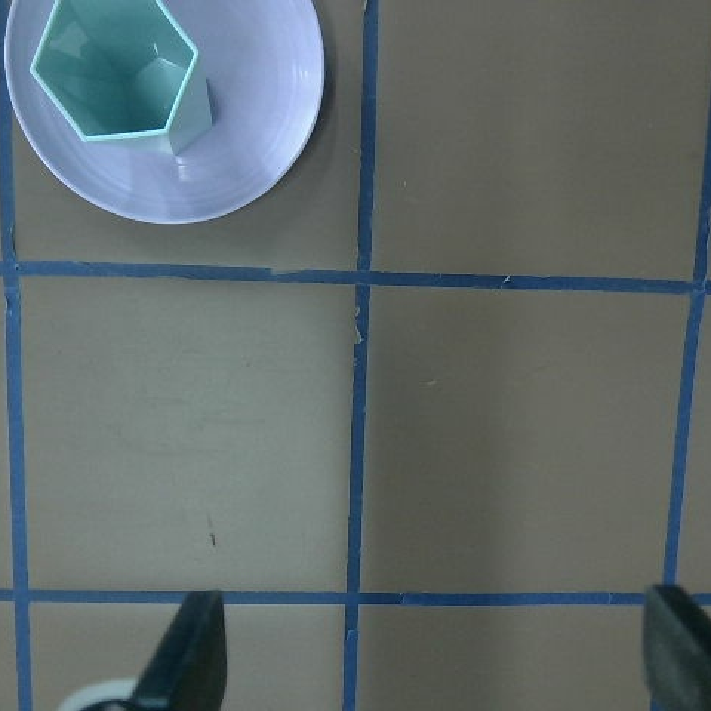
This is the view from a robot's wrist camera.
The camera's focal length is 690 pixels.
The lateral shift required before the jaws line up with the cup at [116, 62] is 17.7 cm left.
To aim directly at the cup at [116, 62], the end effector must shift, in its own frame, up.
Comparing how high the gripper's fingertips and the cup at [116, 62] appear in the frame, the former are lower.
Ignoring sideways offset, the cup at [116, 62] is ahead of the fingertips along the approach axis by 29.2 cm.
